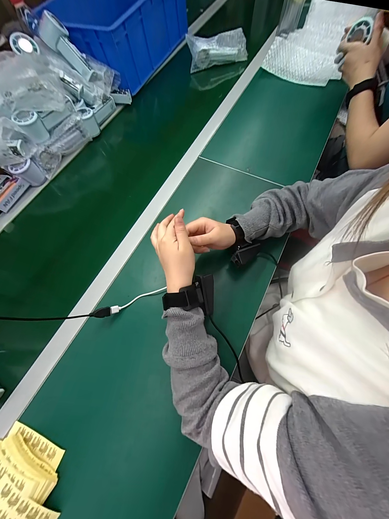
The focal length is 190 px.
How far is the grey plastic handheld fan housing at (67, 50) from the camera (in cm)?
55.9
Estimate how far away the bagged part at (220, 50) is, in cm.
65.6
